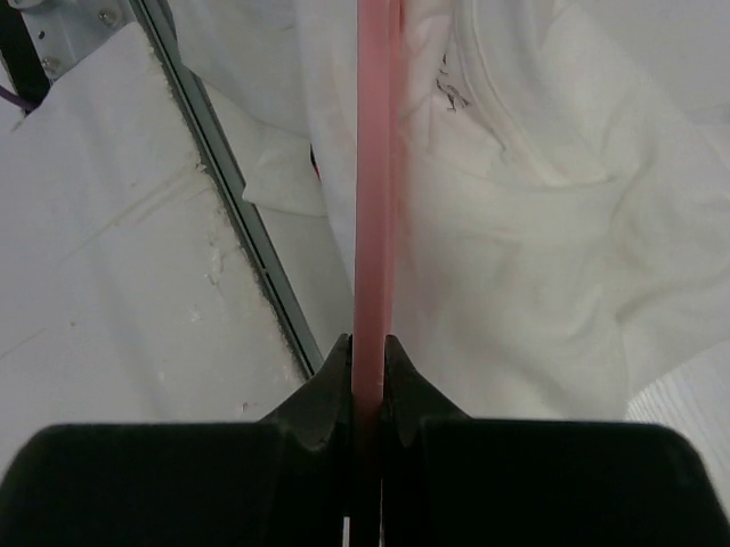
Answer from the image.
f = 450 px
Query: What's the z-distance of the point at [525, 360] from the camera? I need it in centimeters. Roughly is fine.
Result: 22 cm.
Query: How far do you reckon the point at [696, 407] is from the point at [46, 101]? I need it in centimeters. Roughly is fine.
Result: 47 cm.
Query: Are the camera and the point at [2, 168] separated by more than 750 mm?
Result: Nope.
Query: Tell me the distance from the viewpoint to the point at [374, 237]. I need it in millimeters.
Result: 88 mm.
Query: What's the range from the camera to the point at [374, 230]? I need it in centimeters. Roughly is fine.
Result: 9 cm.
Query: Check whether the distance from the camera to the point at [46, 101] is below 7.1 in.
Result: Nope.
